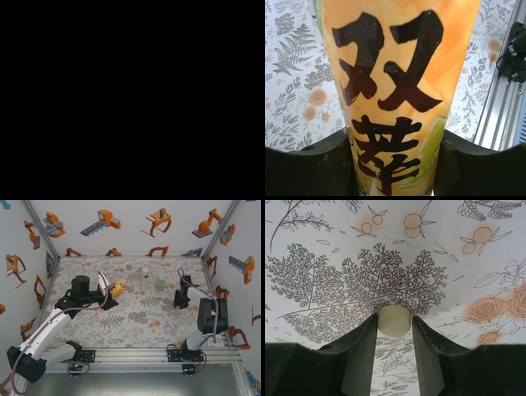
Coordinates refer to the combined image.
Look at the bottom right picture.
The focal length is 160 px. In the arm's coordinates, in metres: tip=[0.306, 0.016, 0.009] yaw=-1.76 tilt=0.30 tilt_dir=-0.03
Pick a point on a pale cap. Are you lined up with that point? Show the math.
Pale cap: at (394, 322)
Spot straight below the gripper: (394, 317)
Gap right in the image ≈ 0.000 m
Gap up in the image ≈ 0.004 m
Image right, in the arm's axes = (cos(yaw), sin(yaw)) = (cos(-1.76), sin(-1.76)) = (-0.188, -0.982)
Image up, in the arm's axes = (-sin(yaw), cos(yaw)) = (0.982, -0.188)
Move = gap right * image right + gap up * image up = 0.000 * (-0.188, -0.982) + 0.004 * (0.982, -0.188) = (0.004, -0.001) m
Goal = tip + move = (0.306, 0.016) + (0.004, -0.001) = (0.310, 0.015) m
Length of the move = sqrt(0.004^2 + (-0.001)^2) = 0.004 m
Lined up (within 0.02 m)? 0.004 < 0.02, so yes
